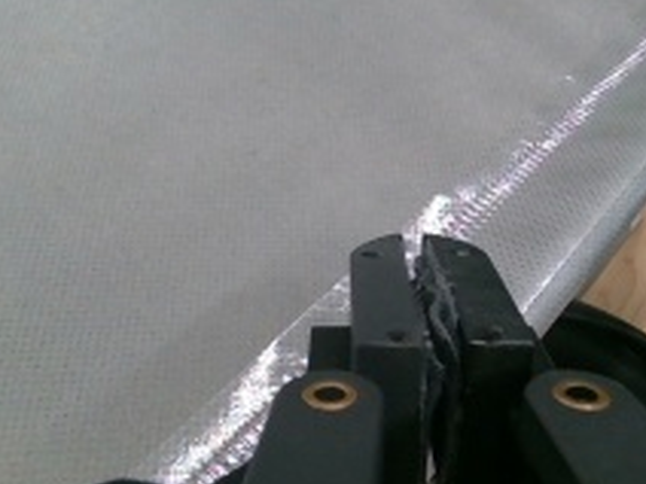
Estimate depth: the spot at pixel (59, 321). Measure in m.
I'd say 0.114 meters.
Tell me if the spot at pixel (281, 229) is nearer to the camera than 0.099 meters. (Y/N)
N
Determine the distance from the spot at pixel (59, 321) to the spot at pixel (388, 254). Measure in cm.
Somewhere around 5.8 centimeters.
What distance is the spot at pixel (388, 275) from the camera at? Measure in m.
Depth: 0.096 meters.
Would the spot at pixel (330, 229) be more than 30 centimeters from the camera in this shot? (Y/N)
N
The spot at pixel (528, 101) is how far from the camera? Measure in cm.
The depth is 16.1 centimeters.
